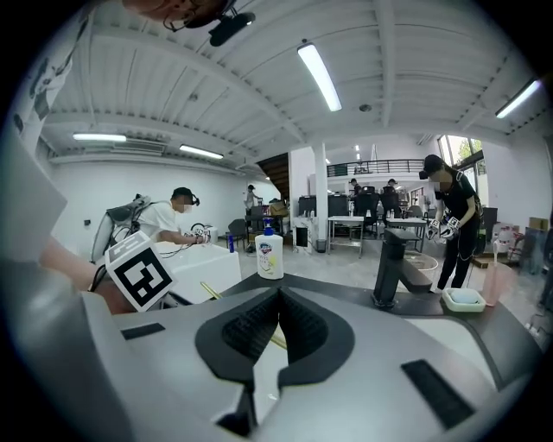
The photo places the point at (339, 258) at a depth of 2.62 meters.
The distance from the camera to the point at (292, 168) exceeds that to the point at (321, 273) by 1.67 meters.
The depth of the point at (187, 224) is 4.25 meters.
